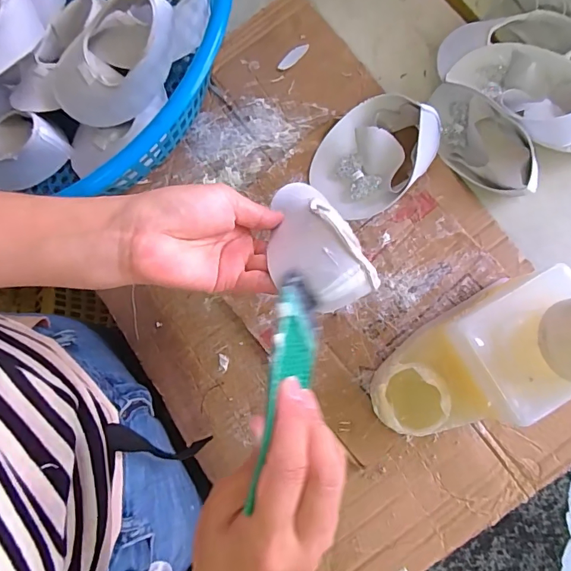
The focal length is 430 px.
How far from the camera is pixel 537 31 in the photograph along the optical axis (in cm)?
51.0

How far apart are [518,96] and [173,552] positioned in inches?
24.02

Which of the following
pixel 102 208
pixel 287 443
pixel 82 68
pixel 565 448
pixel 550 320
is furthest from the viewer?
pixel 82 68

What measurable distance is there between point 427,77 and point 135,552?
2.057 ft

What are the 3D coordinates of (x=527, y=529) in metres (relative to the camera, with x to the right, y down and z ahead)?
(0.256, 0.256, 0.439)

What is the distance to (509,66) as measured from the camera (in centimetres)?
49.1

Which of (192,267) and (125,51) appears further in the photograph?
(125,51)

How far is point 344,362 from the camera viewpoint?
481mm

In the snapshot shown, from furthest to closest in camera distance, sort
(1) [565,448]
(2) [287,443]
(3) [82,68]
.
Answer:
(3) [82,68] > (1) [565,448] > (2) [287,443]

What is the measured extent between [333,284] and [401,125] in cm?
32.1

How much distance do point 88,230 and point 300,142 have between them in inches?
12.68

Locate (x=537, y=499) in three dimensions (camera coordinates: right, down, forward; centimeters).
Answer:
(26.9, 22.7, 44.2)

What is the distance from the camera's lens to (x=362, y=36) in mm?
587

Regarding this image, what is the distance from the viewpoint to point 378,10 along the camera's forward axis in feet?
1.932

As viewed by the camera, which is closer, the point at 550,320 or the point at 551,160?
the point at 550,320

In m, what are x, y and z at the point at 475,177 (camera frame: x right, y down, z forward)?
(0.229, -0.129, 0.502)

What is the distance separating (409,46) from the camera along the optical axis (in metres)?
0.574

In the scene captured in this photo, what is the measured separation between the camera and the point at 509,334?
0.356m

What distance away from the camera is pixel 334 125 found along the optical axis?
505 mm

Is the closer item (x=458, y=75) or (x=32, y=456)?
(x=32, y=456)

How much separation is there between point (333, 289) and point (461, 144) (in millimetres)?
362

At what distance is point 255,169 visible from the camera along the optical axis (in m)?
0.536

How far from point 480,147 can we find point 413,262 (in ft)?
0.567
